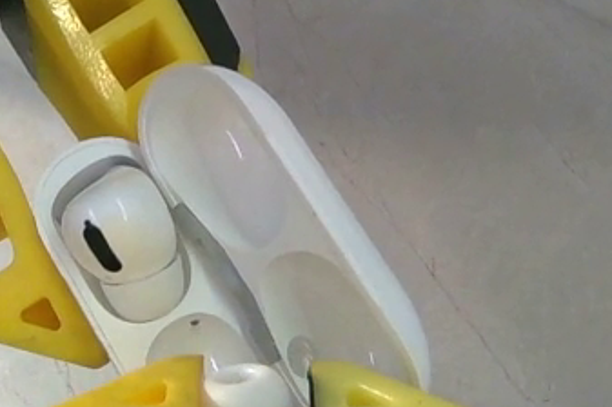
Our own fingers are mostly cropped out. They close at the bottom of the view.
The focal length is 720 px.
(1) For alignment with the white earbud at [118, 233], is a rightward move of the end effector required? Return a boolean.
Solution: False
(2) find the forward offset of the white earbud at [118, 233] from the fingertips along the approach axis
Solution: 14 millimetres
